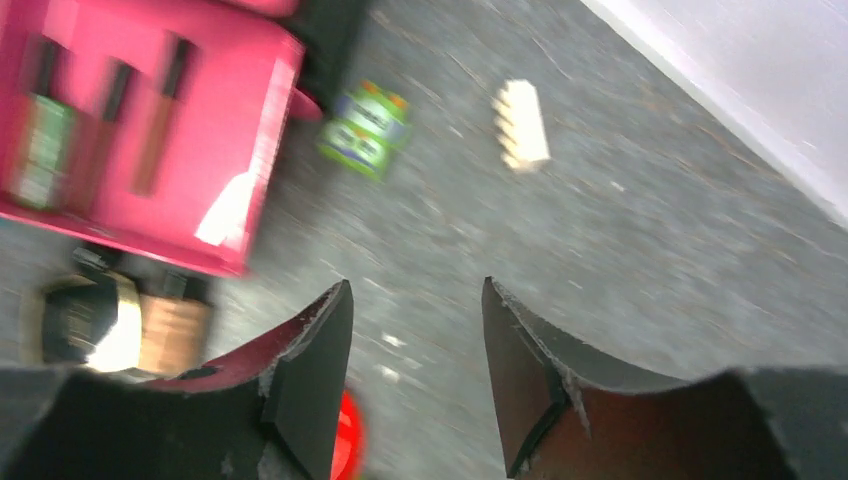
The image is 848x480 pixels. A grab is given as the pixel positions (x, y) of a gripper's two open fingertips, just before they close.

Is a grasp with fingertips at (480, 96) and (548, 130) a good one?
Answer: Yes

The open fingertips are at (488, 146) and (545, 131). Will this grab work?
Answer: Yes

